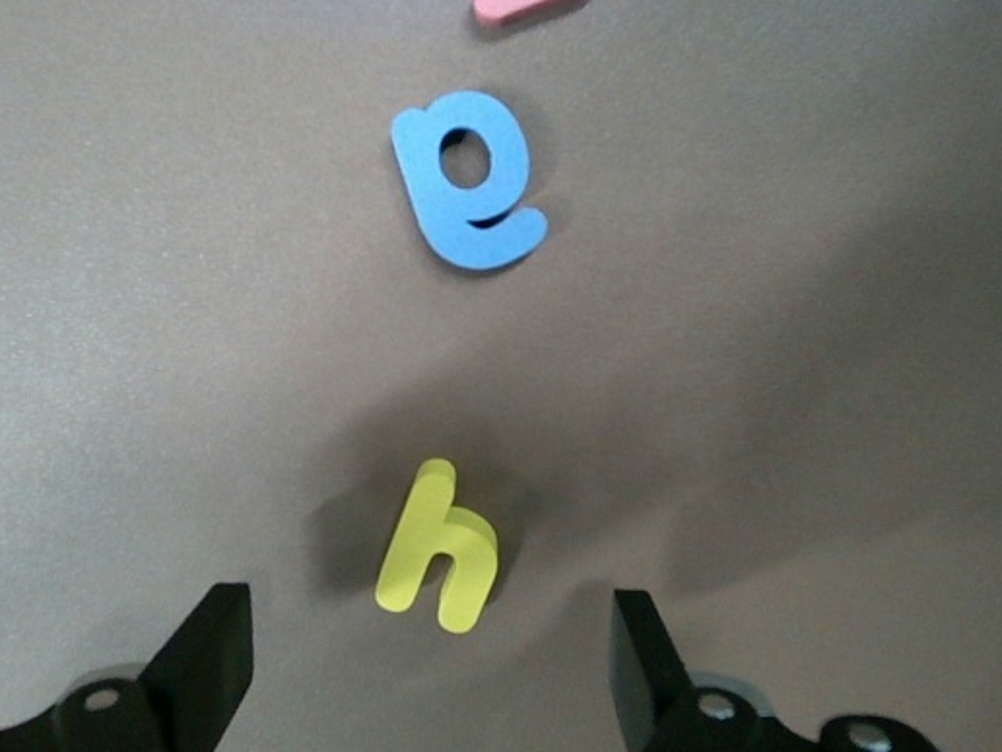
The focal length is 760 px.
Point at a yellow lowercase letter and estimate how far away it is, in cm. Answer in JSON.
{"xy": [439, 545], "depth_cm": 15.8}
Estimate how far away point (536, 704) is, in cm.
17.5
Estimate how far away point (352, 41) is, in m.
0.14
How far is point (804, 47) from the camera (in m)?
0.14
